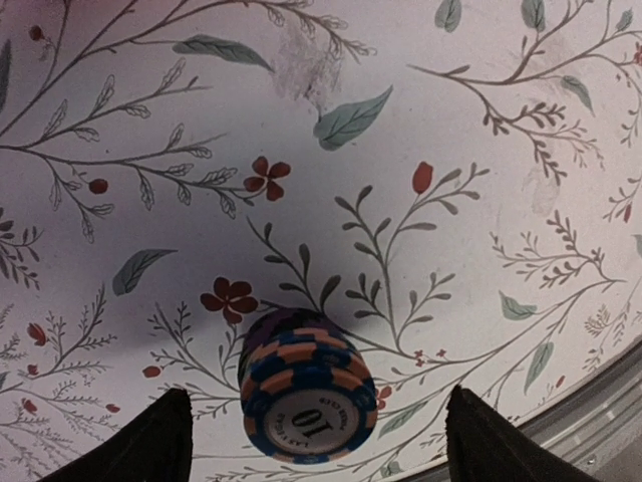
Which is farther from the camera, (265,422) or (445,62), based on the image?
(445,62)

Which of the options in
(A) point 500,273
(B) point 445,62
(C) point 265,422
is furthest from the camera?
(A) point 500,273

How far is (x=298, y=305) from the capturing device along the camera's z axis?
0.405ft

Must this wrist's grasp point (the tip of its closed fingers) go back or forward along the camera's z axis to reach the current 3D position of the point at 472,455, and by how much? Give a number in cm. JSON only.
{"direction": "back", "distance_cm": 1.8}

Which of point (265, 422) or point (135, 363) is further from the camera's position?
point (135, 363)

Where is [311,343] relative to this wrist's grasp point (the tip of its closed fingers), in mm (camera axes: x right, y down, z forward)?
(-2, -23, -4)

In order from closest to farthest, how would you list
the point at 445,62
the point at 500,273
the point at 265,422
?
the point at 265,422
the point at 445,62
the point at 500,273

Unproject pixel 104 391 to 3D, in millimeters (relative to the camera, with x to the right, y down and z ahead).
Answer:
(-98, 71, 125)

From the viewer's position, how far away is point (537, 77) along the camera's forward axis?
11.1 cm

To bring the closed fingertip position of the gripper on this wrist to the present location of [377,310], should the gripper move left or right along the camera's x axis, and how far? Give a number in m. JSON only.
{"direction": "right", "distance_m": 0.022}

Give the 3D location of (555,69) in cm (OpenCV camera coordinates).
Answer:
(10.2, -7.2, 11.0)

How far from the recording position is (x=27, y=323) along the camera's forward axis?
113mm

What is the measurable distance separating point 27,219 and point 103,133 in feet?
0.17

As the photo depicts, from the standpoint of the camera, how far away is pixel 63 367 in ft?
0.39

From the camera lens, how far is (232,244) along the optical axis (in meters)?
0.12

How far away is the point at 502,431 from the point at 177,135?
12.7 cm

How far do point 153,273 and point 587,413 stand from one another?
11.34 inches

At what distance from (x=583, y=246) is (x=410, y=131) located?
10.8cm

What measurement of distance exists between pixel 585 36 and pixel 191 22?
6.71 inches

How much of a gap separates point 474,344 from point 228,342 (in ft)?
0.35

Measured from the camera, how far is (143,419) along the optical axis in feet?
0.23

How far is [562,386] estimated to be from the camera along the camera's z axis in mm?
157

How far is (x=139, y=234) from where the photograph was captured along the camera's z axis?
0.11m

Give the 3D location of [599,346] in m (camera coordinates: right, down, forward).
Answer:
(0.174, 0.068, 0.154)

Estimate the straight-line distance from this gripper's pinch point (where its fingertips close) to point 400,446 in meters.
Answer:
0.09

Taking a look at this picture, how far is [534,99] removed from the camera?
11.3 centimetres

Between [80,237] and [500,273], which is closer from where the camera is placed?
[80,237]
